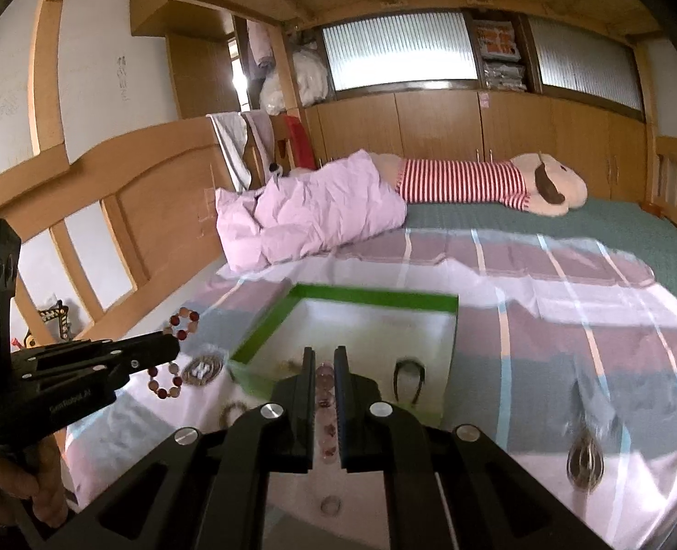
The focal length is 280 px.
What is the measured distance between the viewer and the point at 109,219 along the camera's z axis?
1.501 feet

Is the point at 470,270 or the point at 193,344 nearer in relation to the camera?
the point at 193,344

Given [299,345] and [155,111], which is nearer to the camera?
[299,345]

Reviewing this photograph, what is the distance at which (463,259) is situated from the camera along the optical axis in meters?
0.624

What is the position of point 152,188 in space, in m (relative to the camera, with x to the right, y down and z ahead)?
(-0.455, -0.217, 0.565)

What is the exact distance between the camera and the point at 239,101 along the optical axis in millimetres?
2391

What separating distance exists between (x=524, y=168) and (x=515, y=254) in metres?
0.536

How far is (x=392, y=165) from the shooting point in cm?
106.3

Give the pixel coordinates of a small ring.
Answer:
[331, 506]

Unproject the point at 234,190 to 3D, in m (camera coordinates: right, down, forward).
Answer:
(-0.341, -0.281, 0.861)

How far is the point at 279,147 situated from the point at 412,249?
2.534 ft

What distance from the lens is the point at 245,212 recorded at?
0.759 metres

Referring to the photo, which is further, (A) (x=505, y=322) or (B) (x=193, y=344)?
(B) (x=193, y=344)

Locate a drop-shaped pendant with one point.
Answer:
(585, 463)

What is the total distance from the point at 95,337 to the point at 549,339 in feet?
2.774

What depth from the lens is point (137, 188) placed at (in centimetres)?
52.2

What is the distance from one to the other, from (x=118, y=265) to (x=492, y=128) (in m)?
1.448

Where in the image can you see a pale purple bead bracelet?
(326,398)

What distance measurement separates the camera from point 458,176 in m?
0.985

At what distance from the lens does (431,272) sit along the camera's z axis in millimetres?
596
